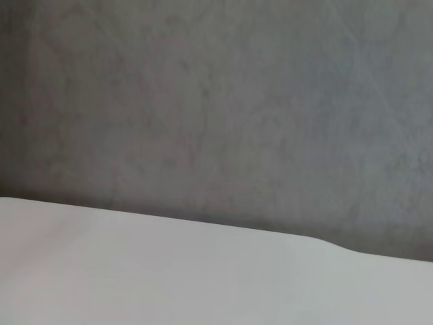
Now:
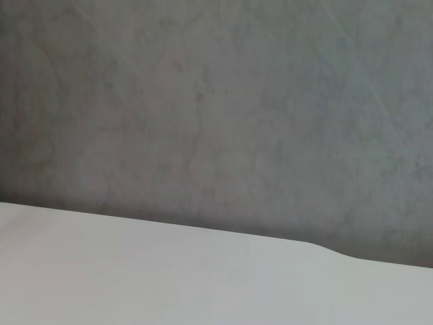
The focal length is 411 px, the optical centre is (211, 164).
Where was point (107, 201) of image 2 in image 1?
[113, 197]
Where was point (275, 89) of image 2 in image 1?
[280, 87]
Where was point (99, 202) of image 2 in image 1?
[106, 197]
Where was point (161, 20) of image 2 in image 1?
[167, 18]
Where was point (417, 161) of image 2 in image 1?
[419, 158]
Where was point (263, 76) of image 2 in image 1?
[268, 74]
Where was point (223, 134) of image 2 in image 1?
[228, 131]
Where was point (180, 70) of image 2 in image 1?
[186, 68]
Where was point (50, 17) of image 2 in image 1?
[57, 15]
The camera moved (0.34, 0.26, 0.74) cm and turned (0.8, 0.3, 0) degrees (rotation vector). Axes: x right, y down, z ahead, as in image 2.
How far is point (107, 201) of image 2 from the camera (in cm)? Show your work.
Same point in image 1: (113, 197)
Lens distortion: small
With the camera's turn undone = (113, 197) rotated by (-0.8, -0.3, 0) degrees = (111, 203)
Parallax in x = 111 - 107 = 4 px, too small to triangulate
Estimated depth ≈ 50.2 cm
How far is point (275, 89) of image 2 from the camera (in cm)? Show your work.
Same point in image 1: (280, 87)
Lens distortion: small
With the camera's turn undone = (280, 87) rotated by (-0.8, -0.3, 0) degrees = (278, 93)
Parallax in y = 93 - 89 = 4 px, too small to triangulate
Estimated depth ≈ 45.1 cm
